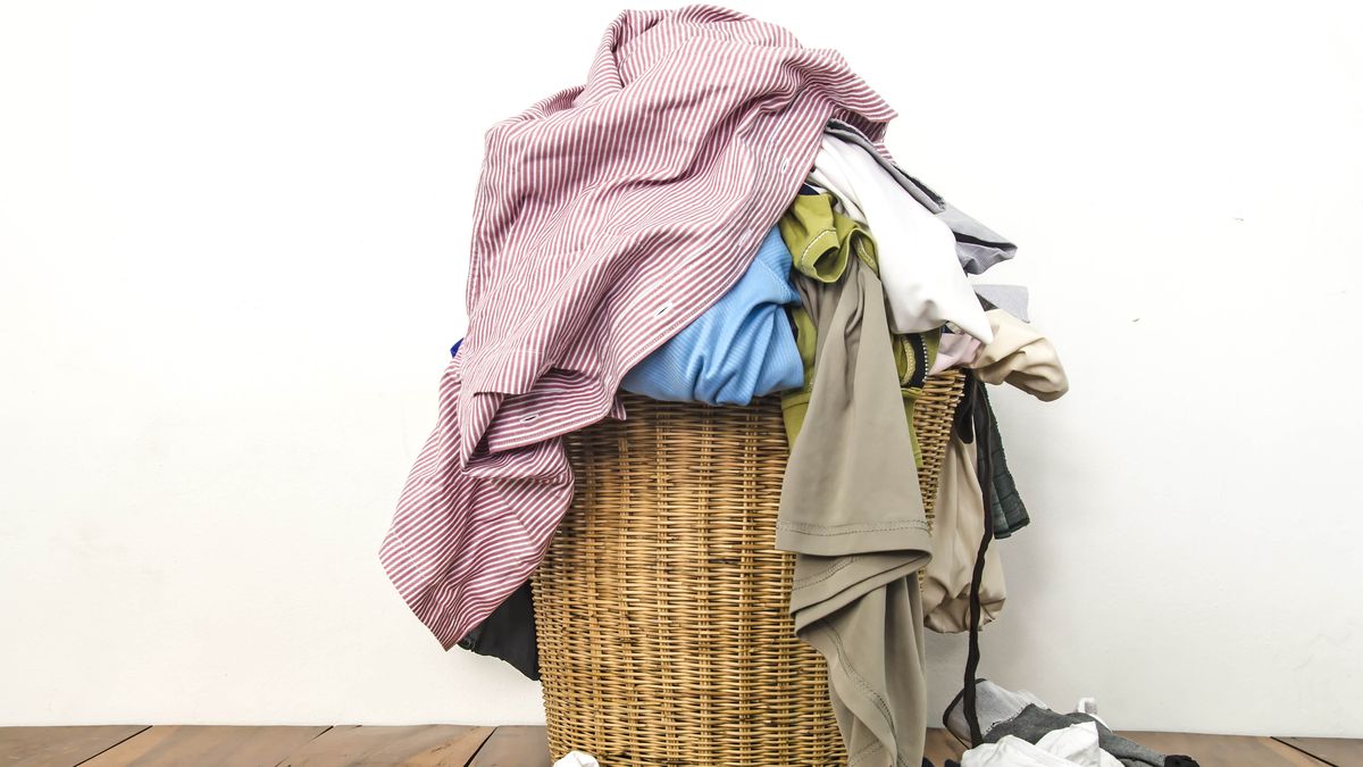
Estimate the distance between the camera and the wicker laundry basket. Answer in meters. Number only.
1.54
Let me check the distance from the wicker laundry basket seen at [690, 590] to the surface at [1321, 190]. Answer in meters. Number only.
1.16
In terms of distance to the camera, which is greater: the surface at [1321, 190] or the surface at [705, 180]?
surface at [1321, 190]
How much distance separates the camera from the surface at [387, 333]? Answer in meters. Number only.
2.09
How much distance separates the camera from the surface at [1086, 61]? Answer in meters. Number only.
2.08
